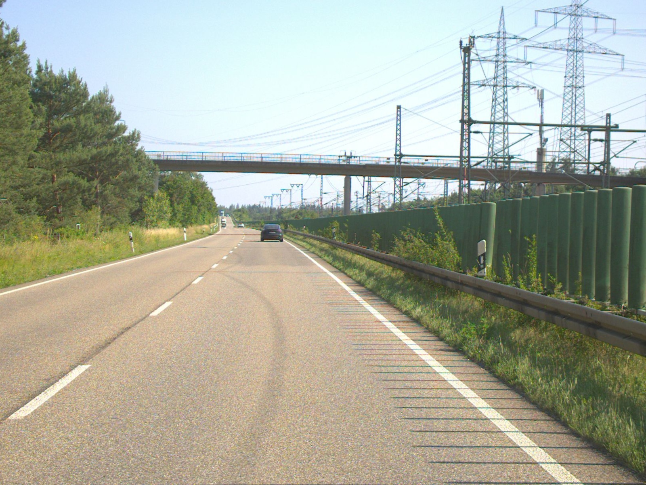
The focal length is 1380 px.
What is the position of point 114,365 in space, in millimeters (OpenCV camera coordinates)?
(-2219, 1299, 14704)

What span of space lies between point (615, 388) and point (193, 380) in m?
4.10

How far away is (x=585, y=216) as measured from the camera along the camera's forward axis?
52.9ft

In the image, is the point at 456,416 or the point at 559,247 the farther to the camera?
the point at 559,247

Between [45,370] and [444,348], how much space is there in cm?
529

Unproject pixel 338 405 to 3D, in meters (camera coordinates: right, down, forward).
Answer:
(0.13, 1.37, 11.75)

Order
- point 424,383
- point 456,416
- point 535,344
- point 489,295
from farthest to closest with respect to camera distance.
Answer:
point 489,295 > point 535,344 > point 424,383 > point 456,416

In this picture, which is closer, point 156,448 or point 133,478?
point 133,478

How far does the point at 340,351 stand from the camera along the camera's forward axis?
1678 cm

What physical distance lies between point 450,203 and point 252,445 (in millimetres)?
17474

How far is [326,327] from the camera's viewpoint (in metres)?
20.1

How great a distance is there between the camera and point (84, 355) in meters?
15.9

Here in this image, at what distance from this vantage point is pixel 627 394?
11.6 m

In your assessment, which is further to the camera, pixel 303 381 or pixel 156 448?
pixel 303 381

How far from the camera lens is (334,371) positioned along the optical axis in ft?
47.2

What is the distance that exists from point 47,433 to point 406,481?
3000mm

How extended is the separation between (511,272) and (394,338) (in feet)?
11.5

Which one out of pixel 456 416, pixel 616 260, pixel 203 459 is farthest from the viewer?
pixel 616 260

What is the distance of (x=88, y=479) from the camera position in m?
8.22

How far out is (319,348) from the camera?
17.1 metres

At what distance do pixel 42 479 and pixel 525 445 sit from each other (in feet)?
11.3

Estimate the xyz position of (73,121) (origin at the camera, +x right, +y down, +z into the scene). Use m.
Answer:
(-14.41, -6.94, 79.62)

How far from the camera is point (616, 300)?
14.7 metres
